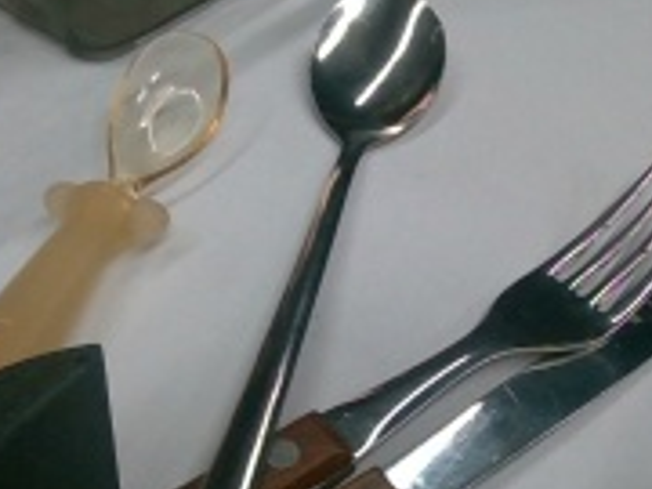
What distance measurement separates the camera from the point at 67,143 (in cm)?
20.6

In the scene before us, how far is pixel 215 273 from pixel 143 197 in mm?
27

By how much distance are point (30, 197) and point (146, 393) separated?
0.211ft

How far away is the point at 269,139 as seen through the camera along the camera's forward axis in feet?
0.68

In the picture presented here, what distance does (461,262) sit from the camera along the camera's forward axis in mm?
180

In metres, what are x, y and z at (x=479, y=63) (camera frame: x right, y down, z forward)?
(0.046, -0.053, 0.235)

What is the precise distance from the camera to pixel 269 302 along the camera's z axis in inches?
6.73

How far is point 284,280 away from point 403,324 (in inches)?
1.12

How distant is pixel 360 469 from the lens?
0.14m

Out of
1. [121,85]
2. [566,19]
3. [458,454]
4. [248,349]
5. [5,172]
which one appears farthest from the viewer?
[566,19]

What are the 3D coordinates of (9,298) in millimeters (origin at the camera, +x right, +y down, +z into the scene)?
(-59, 11, 155)

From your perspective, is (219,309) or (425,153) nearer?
(219,309)

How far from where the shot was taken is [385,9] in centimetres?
21.9

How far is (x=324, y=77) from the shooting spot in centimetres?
21.5

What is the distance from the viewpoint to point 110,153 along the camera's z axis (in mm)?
201

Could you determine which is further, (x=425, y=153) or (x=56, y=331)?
(x=425, y=153)

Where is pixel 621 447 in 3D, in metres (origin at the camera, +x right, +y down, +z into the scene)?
(0.058, 0.040, 0.146)

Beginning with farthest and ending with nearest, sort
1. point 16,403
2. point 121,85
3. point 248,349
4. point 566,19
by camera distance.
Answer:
point 566,19, point 121,85, point 248,349, point 16,403

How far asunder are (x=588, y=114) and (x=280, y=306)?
11.3 centimetres

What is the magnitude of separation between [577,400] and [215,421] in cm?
7.0

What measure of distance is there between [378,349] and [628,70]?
0.13 meters

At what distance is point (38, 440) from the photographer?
7.4 centimetres

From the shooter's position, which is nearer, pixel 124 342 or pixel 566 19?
pixel 124 342
